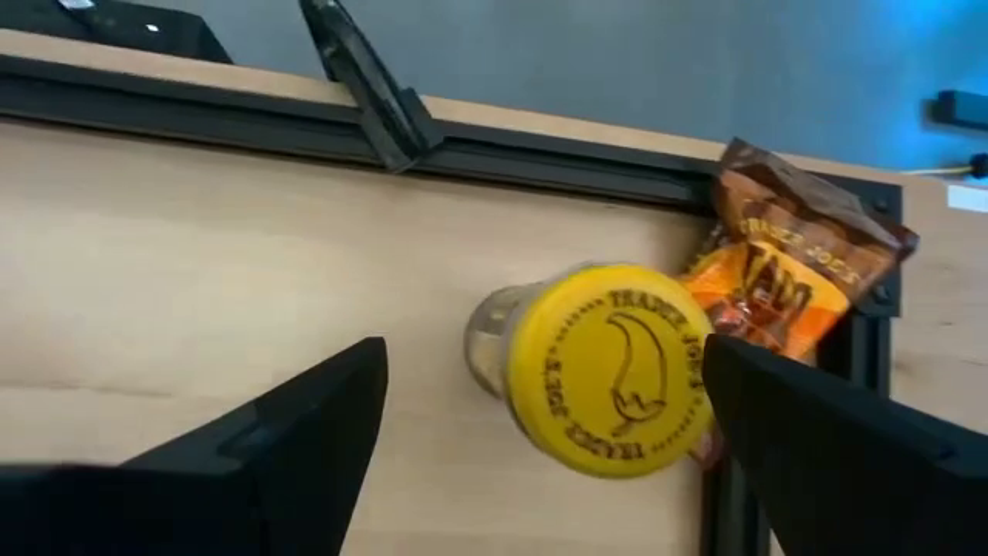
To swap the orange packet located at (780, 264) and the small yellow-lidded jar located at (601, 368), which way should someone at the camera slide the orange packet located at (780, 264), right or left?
left
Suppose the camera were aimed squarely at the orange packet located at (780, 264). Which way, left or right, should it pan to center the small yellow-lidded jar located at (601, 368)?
left
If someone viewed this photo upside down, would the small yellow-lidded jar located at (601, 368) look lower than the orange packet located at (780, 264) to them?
no
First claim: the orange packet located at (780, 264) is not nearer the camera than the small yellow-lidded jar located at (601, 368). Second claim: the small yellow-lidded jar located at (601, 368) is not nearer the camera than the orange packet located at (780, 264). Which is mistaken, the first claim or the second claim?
the second claim
